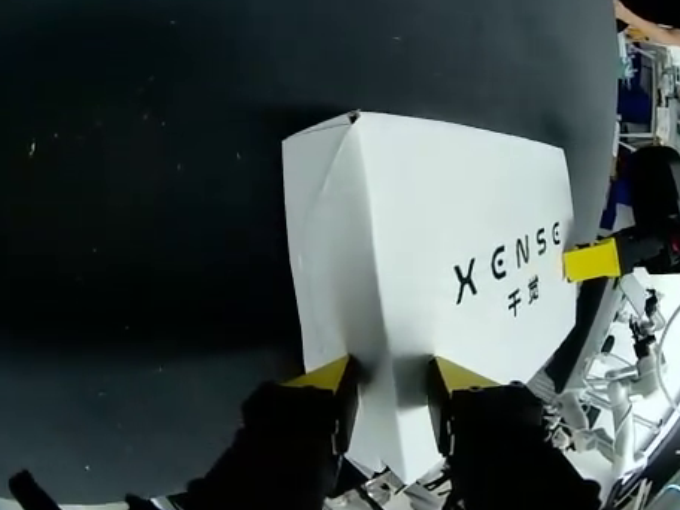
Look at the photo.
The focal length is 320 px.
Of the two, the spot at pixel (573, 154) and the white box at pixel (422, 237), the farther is the spot at pixel (573, 154).
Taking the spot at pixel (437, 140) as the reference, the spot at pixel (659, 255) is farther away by 1.9 inches.
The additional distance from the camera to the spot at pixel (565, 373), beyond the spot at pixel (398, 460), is 36.5 inches.
